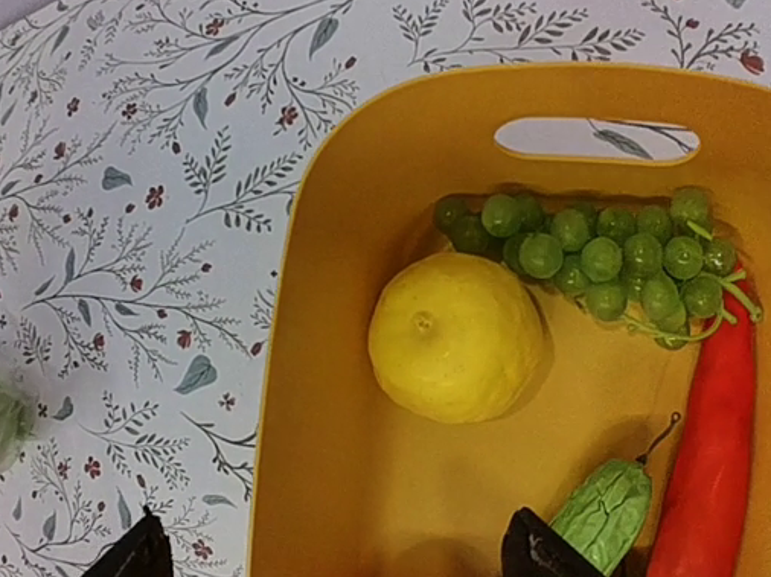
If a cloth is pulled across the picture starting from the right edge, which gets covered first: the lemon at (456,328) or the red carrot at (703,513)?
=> the red carrot
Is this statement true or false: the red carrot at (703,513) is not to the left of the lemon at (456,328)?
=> true
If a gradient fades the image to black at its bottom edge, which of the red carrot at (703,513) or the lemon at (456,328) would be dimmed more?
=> the red carrot
